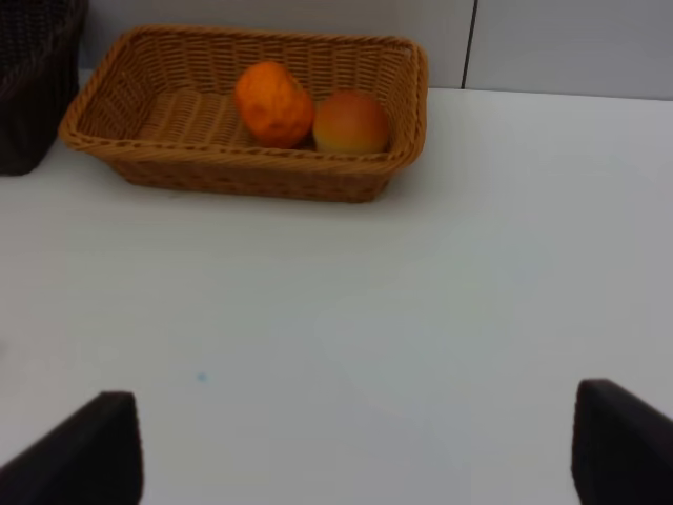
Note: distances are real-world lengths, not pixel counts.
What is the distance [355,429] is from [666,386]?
7.36 inches

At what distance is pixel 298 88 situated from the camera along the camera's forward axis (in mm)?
518

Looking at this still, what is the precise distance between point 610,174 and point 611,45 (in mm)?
130

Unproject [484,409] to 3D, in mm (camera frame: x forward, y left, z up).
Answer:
(373, -88, -90)

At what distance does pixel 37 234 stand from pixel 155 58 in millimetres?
202

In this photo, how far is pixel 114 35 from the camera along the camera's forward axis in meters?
0.627

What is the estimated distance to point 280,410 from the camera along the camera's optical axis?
376 millimetres

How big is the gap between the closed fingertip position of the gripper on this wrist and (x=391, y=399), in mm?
267

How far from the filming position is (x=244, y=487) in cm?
34.5

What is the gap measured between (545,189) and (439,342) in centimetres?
17.8

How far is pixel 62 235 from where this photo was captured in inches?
19.02

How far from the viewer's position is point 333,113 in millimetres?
499

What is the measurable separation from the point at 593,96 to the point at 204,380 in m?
0.442

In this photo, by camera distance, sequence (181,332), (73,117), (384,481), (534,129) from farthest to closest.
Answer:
(534,129)
(73,117)
(181,332)
(384,481)

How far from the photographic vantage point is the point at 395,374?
392mm

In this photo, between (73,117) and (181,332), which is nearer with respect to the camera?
(181,332)

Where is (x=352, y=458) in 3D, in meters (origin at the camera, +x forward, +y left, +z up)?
(0.355, -0.010, -0.112)

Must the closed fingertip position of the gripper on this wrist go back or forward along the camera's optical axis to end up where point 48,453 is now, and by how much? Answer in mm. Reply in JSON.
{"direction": "back", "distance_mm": 26}

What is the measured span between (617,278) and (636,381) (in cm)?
8.4

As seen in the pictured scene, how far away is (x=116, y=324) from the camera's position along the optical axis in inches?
16.66

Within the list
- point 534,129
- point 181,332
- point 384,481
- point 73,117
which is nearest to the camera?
point 384,481

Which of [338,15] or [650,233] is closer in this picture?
[650,233]

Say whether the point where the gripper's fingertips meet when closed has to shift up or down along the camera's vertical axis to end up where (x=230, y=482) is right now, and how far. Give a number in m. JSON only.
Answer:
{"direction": "down", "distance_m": 0.092}

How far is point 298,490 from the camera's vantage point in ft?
1.126

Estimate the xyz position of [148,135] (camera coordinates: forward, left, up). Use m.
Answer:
(0.558, 0.162, 0.106)

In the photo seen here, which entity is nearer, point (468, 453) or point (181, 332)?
point (468, 453)

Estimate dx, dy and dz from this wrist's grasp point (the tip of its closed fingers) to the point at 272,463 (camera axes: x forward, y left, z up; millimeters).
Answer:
(235, 39, -84)
